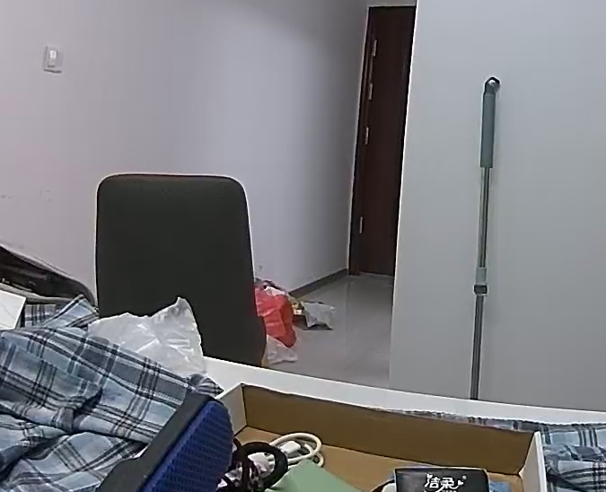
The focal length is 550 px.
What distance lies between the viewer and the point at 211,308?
125.3 centimetres

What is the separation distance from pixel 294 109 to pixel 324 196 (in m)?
0.794

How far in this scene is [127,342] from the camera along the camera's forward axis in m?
0.515

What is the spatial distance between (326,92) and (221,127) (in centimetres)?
126.3

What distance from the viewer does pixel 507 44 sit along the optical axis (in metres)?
1.325

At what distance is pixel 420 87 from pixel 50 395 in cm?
128.2

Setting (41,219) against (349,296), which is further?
(349,296)

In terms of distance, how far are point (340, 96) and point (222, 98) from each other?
149.0 centimetres

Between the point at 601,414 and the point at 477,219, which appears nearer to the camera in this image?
the point at 601,414

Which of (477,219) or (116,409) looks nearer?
(116,409)

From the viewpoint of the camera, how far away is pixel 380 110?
4255 millimetres

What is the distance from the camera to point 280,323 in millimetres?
2685

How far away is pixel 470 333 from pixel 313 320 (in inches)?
70.73

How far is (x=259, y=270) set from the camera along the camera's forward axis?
3364 mm

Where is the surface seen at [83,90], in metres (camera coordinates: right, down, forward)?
(-0.887, -0.580, 1.978)

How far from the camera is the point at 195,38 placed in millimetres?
2513

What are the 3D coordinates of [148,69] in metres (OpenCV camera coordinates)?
(-0.710, -0.747, 2.279)

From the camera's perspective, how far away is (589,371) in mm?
1302

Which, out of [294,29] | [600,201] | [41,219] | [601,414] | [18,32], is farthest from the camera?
[294,29]

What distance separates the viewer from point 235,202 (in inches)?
48.27

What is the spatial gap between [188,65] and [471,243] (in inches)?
67.46

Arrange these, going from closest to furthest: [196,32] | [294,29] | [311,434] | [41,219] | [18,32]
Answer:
1. [311,434]
2. [18,32]
3. [41,219]
4. [196,32]
5. [294,29]

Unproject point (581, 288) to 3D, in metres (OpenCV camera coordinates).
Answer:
(0.713, 0.114, 1.296)
